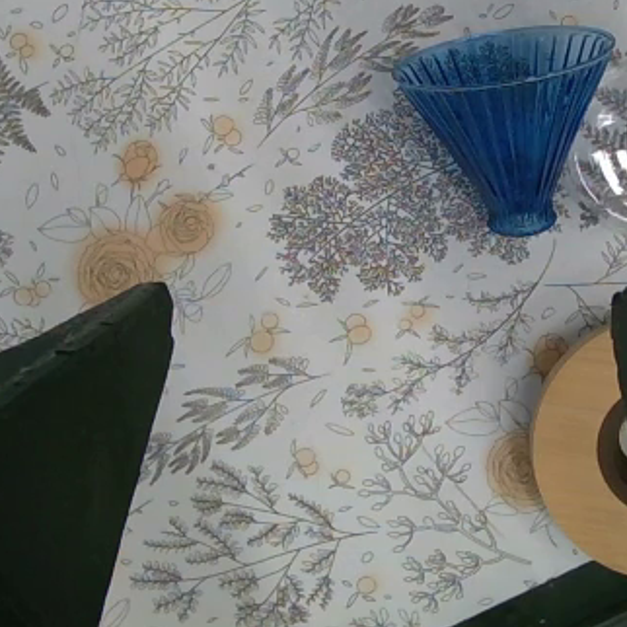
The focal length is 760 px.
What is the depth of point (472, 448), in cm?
36.9
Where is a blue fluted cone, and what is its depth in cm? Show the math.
Position in the image: (503, 98)
Edge pixels: (396, 79), (573, 139)
Apparent size = sqrt((573 - 396)^2 + (139 - 79)^2) = 187 px
True size: about 7.8 cm
Distance = focal length * true size / apparent size = 760 * 7.8 / 187 = 31.7 cm
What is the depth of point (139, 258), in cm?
37.1
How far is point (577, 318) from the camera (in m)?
0.37
